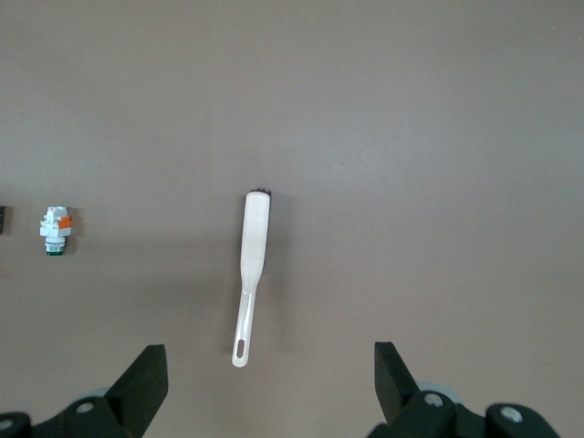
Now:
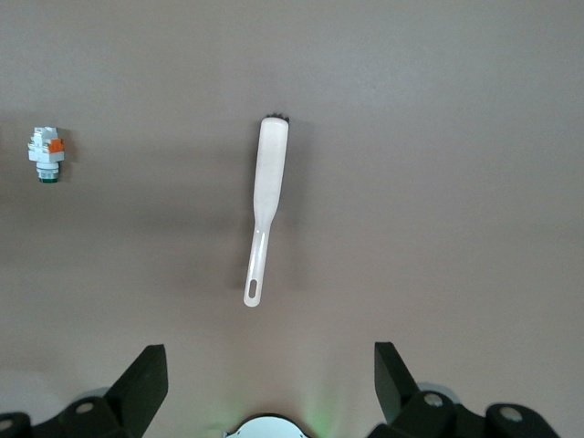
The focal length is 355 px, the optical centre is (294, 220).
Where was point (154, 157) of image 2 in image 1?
[152, 229]
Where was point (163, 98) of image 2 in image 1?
[162, 178]
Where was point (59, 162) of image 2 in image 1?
[66, 237]
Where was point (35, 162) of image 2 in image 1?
[44, 237]
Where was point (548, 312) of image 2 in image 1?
[529, 364]
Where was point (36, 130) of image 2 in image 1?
[49, 209]
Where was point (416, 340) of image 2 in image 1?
hidden
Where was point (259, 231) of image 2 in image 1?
[246, 292]
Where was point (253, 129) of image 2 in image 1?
[239, 202]
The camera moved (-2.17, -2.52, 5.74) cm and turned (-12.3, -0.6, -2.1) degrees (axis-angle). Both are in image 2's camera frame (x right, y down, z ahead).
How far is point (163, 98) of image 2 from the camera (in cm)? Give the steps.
Same point in image 1: (162, 178)
Lens distortion: small
Corrected for the turn = (162, 178) rotated by (12.3, 0.6, 2.1) degrees = (163, 93)
Shift in y = 93 - 98 = -5 px, too small to triangulate
Estimated depth: about 52.0 cm
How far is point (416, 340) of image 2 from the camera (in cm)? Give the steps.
Same point in image 1: hidden, so can't triangulate
Estimated depth: about 63.8 cm
